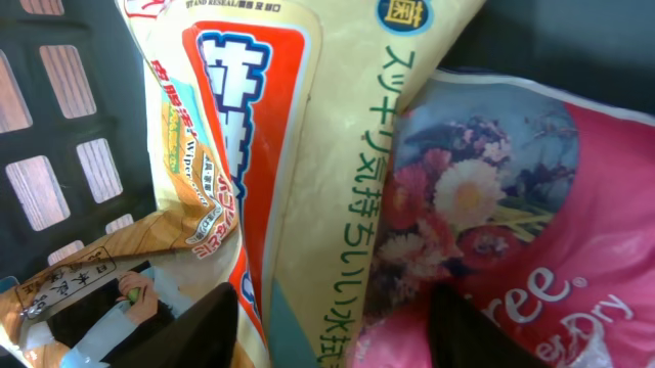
Estimate the distance from the camera to the yellow packet seen at x=298, y=153.
(A) 0.036 m (B) 0.148 m (C) 0.299 m (D) 0.074 m

D

Which one is farther, camera-wise: point x=280, y=74 or point x=165, y=259?
(A) point x=280, y=74 (B) point x=165, y=259

B

What depth would a depth sensor at the camera report for the pink packet seen at x=512, y=225?
(A) 0.039 m (B) 0.074 m (C) 0.021 m

B

Can you measure the pink packet seen at x=512, y=225 to the yellow packet seen at x=298, y=153?
(A) 0.050 m (B) 0.026 m

A

depth from camera for point x=173, y=119
(A) 0.124 m (B) 0.251 m (C) 0.507 m

A

What's the camera depth reading for point x=505, y=24?
(A) 0.027 m (B) 0.052 m (C) 0.100 m (D) 0.194 m

C

